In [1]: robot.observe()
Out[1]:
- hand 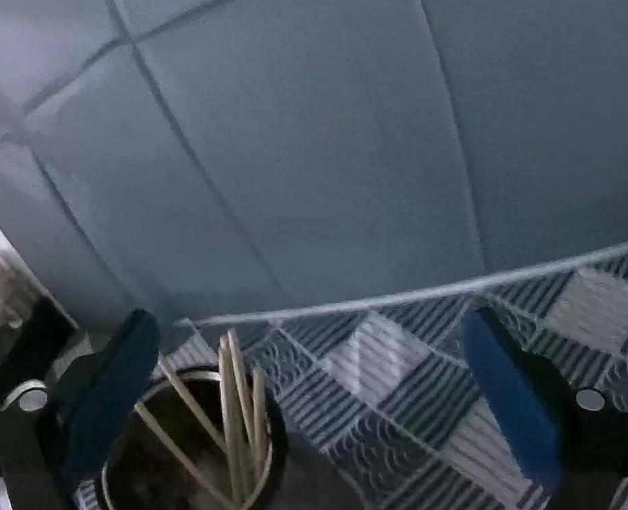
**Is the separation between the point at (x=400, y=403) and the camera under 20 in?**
Yep

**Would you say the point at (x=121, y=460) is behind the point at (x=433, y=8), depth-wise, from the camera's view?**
Nope

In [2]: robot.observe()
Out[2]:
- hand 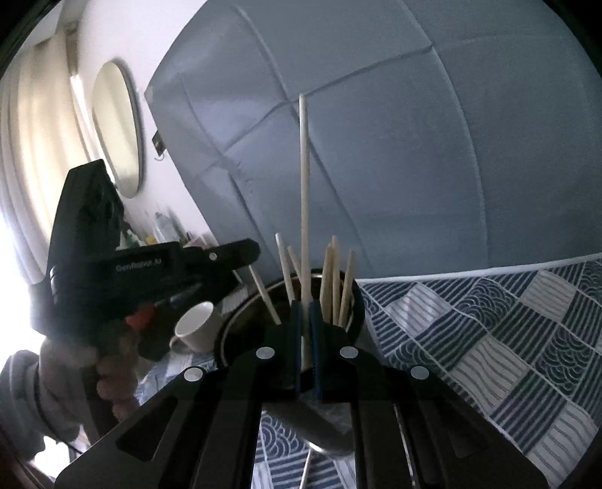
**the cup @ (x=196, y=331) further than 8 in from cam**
Yep

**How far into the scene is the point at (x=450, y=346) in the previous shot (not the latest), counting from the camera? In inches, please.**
I'd estimate 14.0 in.

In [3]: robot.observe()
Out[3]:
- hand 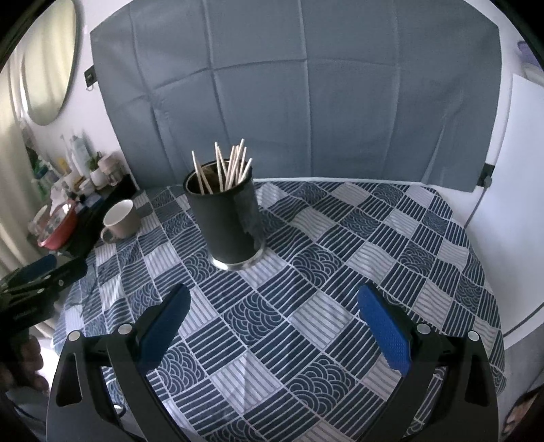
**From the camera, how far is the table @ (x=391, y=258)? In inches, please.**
Approximately 13.9 in.

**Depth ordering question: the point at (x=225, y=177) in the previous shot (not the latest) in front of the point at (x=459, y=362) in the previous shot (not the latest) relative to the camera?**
Nope

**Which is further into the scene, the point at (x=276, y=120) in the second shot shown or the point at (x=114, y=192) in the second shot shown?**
the point at (x=276, y=120) in the second shot shown

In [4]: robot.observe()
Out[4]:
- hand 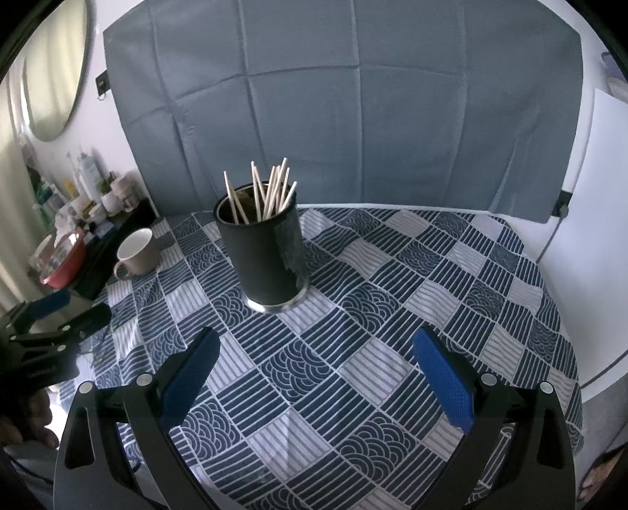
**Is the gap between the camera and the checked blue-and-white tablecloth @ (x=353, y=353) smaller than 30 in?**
Yep

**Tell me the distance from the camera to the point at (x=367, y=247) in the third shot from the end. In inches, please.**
Estimated at 14.3 in.

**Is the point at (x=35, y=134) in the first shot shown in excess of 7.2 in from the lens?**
Yep

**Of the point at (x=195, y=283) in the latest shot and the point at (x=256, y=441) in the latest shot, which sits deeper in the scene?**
The point at (x=195, y=283) in the latest shot is the more distant one.

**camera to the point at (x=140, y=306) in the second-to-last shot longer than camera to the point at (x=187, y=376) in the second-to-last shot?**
Yep

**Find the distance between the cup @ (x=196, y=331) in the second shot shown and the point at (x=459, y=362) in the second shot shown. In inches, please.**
Approximately 16.1 in.

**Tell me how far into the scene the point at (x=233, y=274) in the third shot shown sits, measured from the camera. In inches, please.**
That's 14.5 in.

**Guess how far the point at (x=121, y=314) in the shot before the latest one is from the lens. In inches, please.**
Approximately 12.0 in.

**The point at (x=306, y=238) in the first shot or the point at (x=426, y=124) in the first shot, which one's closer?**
It's the point at (x=426, y=124) in the first shot.

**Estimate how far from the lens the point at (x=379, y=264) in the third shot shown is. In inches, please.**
Around 13.7 in.

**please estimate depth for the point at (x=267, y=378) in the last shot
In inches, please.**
Estimated at 11.5 in.

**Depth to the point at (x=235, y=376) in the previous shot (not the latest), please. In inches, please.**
Maybe 9.4 in.

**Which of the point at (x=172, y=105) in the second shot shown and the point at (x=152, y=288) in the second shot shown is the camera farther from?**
The point at (x=172, y=105) in the second shot shown, it's more distant.

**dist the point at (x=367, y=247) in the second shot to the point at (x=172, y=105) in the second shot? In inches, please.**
About 20.4 in.

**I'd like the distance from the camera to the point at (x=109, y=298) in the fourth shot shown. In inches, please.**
About 15.8 in from the camera.

